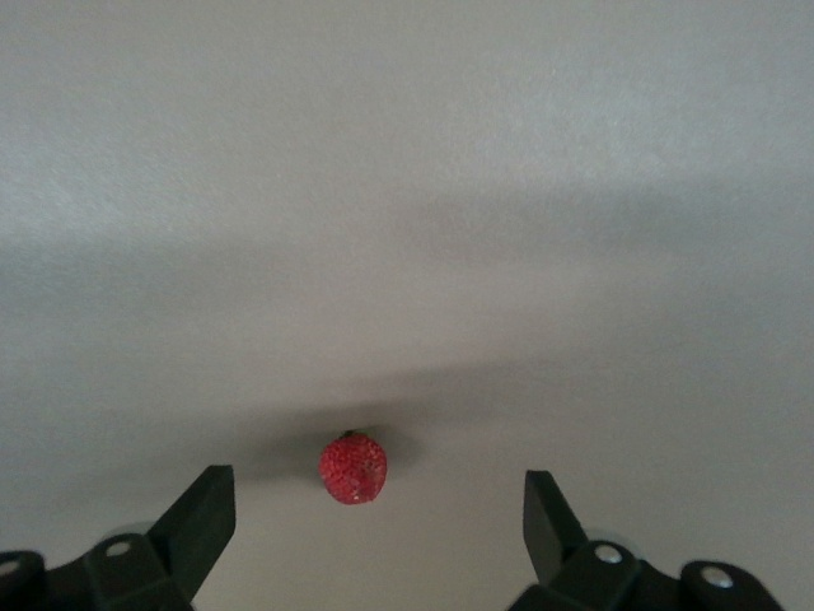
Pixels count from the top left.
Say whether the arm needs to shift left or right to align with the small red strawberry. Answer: left
